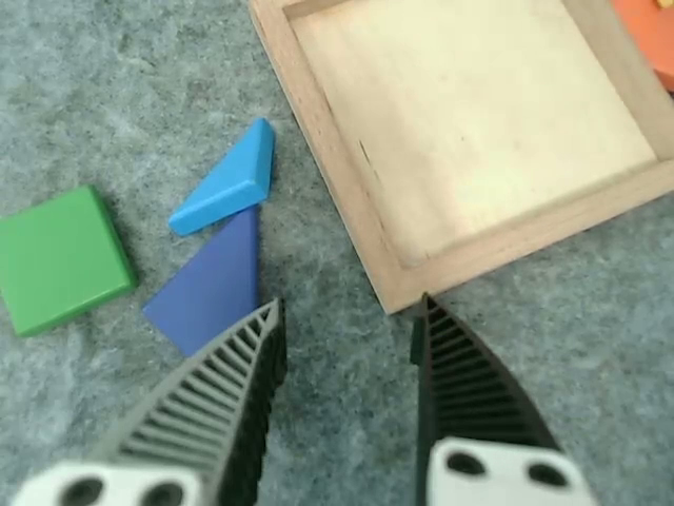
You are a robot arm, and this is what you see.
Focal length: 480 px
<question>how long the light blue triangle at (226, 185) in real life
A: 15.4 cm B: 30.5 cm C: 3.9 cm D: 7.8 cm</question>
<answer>C</answer>
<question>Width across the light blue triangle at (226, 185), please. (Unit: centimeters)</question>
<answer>1.9 cm.</answer>
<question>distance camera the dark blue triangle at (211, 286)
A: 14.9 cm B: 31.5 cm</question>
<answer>A</answer>
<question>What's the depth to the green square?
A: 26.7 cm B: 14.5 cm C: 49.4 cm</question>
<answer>B</answer>
